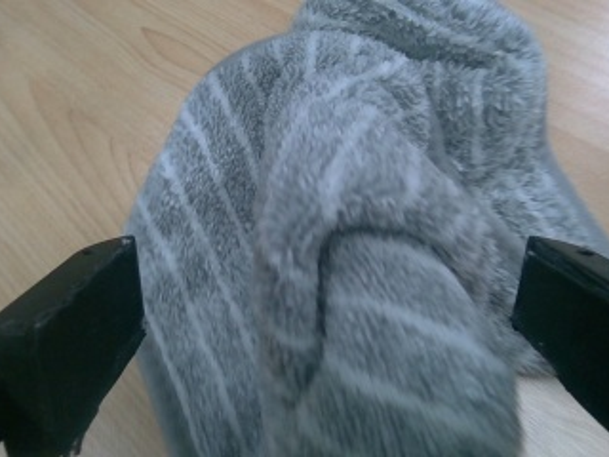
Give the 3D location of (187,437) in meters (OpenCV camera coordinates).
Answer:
(-0.038, 0.067, 0.132)

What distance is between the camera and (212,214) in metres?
0.151

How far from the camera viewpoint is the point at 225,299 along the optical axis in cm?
14.5

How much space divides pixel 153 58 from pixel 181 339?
0.437 ft

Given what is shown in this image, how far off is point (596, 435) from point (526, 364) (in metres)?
0.033

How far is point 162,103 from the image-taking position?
18.3 centimetres

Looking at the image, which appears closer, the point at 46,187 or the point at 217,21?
the point at 46,187

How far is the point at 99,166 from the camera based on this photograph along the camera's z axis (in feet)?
0.565

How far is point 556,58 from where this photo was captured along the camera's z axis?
0.184 meters

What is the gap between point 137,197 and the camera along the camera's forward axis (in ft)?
0.534

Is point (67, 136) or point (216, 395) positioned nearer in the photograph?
point (216, 395)

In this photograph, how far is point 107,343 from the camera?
2.93 inches

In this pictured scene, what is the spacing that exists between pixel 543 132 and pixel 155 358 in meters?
0.171

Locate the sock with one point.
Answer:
[364,219]

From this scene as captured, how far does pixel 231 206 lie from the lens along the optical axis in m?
0.150

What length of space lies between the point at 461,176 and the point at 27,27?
0.729 ft

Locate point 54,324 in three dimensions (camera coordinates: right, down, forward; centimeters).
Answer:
(-3.8, 1.4, 6.1)

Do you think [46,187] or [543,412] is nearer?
[543,412]
